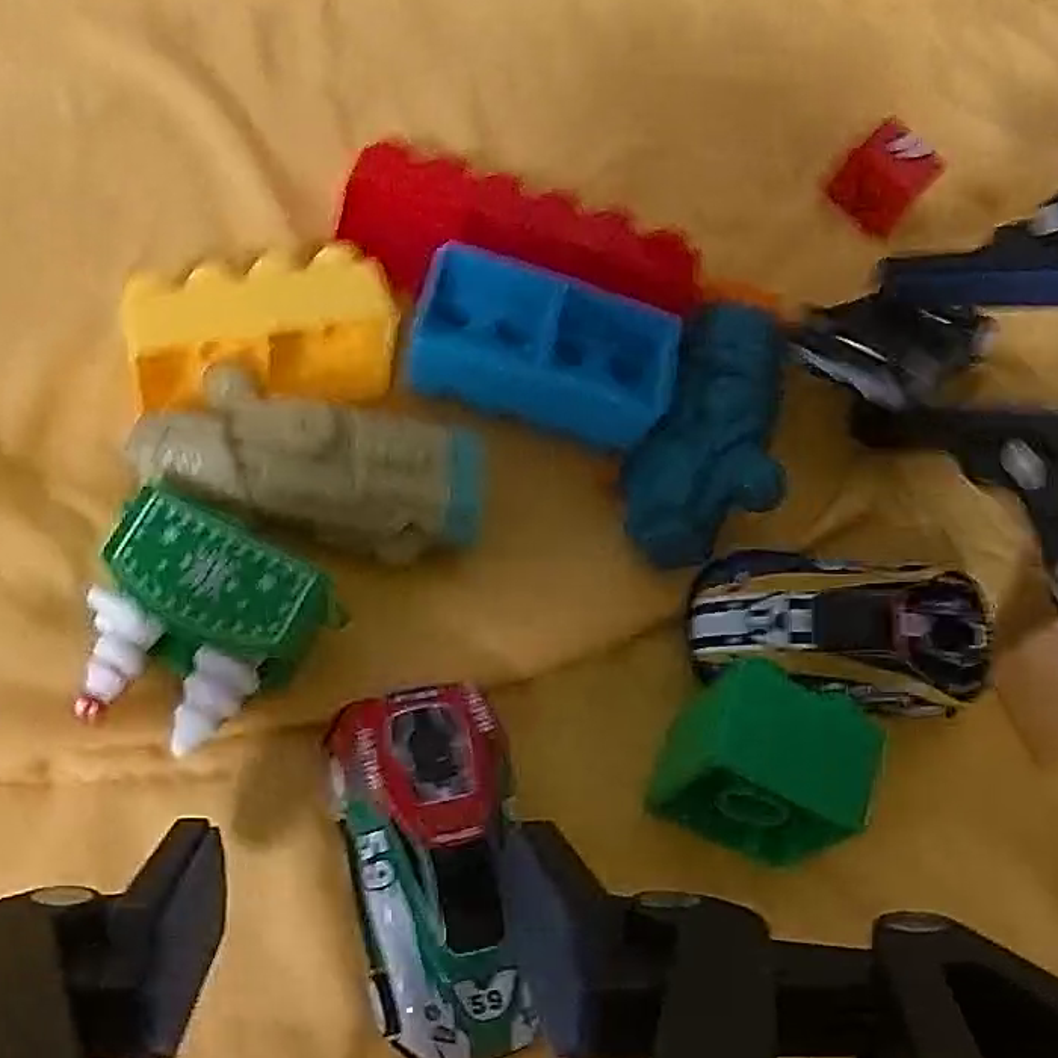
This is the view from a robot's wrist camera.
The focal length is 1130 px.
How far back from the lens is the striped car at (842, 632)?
19.6 cm
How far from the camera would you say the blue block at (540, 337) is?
20.9 cm
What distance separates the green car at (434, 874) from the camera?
16.2 cm
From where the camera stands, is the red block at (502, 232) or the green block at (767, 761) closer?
the green block
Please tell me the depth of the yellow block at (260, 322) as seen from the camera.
19.9 cm
